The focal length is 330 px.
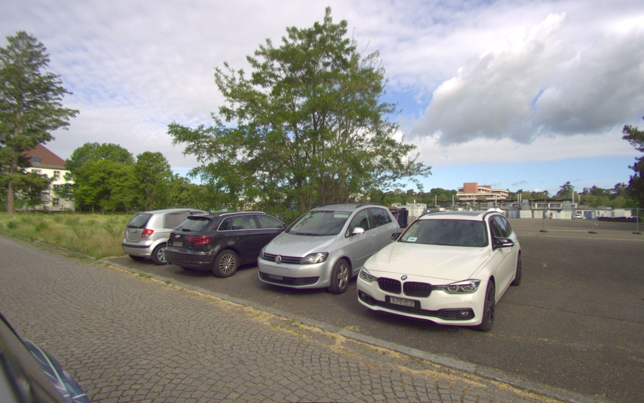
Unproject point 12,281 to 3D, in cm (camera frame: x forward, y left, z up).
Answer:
(712, 648, -167)

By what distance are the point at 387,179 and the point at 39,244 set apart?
17.7m

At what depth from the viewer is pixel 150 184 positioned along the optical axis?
58923 mm

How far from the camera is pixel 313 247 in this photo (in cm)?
587

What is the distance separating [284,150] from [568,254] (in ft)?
31.5

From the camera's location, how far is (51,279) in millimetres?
7354

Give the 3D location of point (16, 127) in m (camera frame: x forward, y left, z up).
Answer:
(54.63, 49.10, 11.55)

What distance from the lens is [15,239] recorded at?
18113 millimetres

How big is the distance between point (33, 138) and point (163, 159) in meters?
18.9

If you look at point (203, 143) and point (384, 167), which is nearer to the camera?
point (203, 143)

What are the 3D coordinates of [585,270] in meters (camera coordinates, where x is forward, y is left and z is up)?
(7.78, -6.24, -1.58)

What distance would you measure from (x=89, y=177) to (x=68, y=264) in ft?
228

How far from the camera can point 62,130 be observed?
2339 inches

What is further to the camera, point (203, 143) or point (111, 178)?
point (111, 178)

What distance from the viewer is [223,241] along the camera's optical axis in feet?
24.4

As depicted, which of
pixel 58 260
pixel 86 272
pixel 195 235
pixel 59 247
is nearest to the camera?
pixel 195 235

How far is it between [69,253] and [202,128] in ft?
20.7

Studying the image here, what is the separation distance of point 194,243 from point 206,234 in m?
0.31

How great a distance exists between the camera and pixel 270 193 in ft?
42.4

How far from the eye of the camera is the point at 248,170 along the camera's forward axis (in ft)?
49.1

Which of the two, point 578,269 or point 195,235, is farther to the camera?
point 578,269

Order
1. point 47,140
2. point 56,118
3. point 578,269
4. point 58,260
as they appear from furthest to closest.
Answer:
1. point 47,140
2. point 56,118
3. point 58,260
4. point 578,269

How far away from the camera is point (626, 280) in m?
6.83
